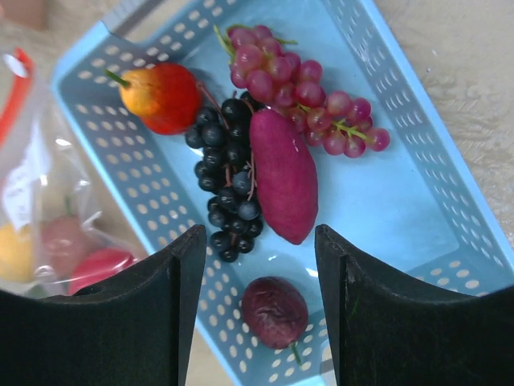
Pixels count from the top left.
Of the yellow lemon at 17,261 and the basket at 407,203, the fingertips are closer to the basket.
